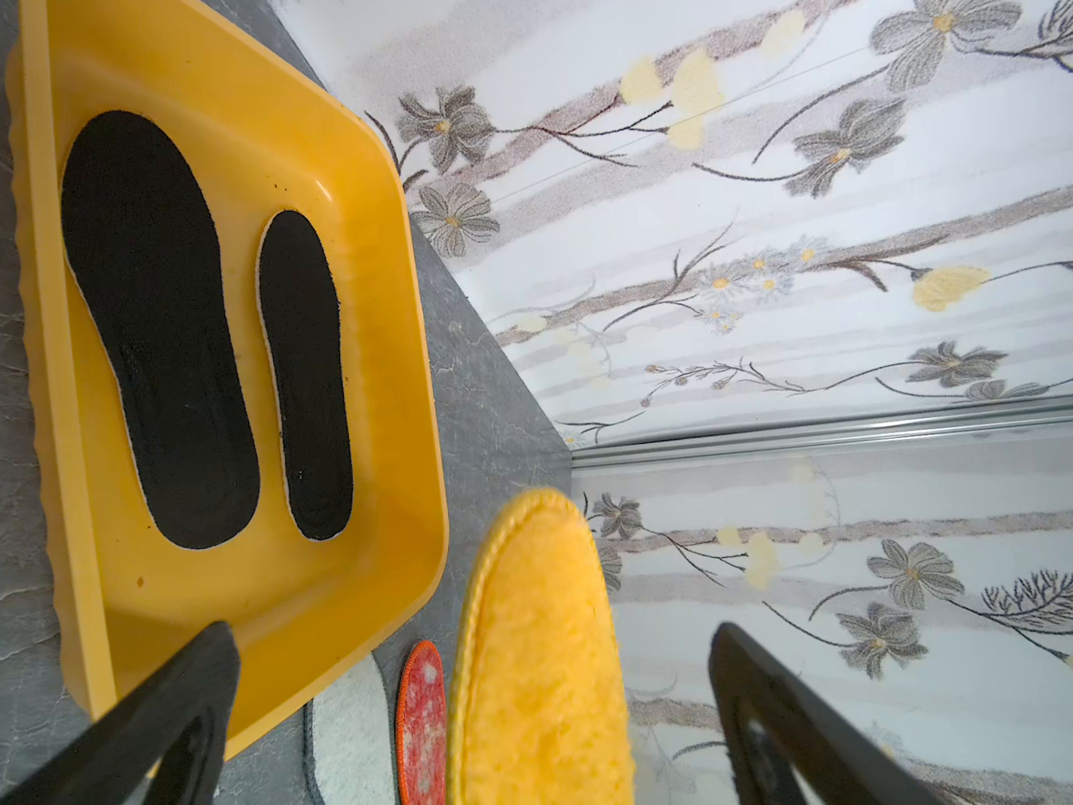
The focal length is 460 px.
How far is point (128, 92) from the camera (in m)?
0.258
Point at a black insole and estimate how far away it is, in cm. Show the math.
Pixel: (135, 214)
Edges: (105, 346), (223, 308)
Span in pixels = sqrt((223 - 105)^2 + (346 - 308)^2) = 124 px
Actual span: about 6.7 cm
Distance = focal length * actual span / span in pixels = 460 * 6.7 / 124 = 24.9 cm
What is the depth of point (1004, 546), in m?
0.661
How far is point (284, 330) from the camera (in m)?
0.332
